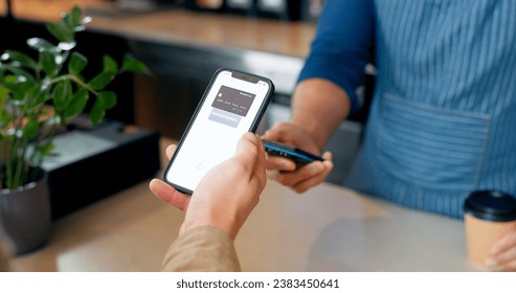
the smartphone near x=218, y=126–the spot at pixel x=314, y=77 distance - 31.3 centimetres
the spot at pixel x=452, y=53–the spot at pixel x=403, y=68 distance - 7.3 centimetres
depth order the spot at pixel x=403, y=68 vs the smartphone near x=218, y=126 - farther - The spot at pixel x=403, y=68
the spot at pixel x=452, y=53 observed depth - 115.0 centimetres
